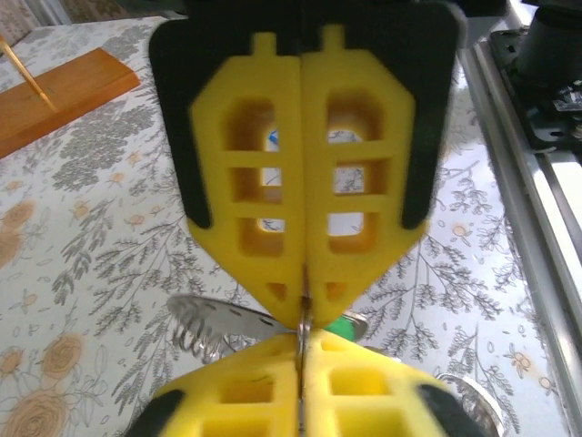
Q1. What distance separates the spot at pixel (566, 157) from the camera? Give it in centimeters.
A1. 29.6 cm

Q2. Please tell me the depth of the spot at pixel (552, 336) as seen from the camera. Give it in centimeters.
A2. 21.1 cm

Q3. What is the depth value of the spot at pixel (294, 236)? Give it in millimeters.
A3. 74 mm

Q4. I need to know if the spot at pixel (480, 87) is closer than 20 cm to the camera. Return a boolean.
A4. false

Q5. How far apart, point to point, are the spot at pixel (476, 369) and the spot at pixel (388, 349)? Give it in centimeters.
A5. 5.1 cm

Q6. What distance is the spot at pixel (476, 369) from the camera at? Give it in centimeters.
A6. 20.5 cm

